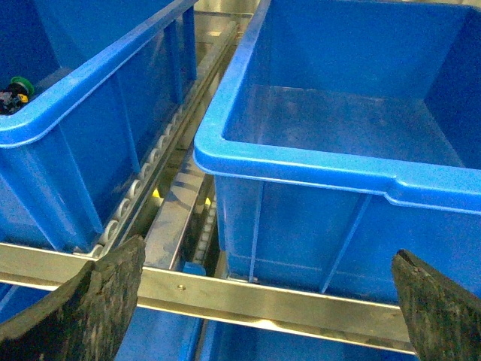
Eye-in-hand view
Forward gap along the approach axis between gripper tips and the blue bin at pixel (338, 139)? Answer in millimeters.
387 mm.
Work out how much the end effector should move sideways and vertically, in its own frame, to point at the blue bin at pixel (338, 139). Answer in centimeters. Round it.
Right: 16 cm; down: 11 cm.
